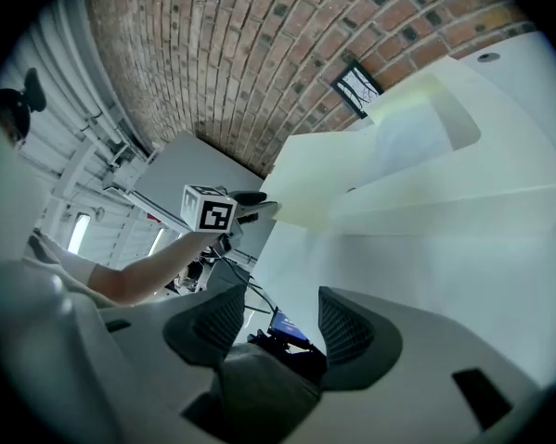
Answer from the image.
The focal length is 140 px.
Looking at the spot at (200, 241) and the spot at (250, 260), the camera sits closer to the spot at (200, 241).
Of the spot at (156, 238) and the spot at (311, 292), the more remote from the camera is the spot at (156, 238).
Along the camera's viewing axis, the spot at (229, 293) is 8cm out.
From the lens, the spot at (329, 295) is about 8cm away.
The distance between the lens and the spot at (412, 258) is 11cm.
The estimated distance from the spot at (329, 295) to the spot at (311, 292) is 16cm.
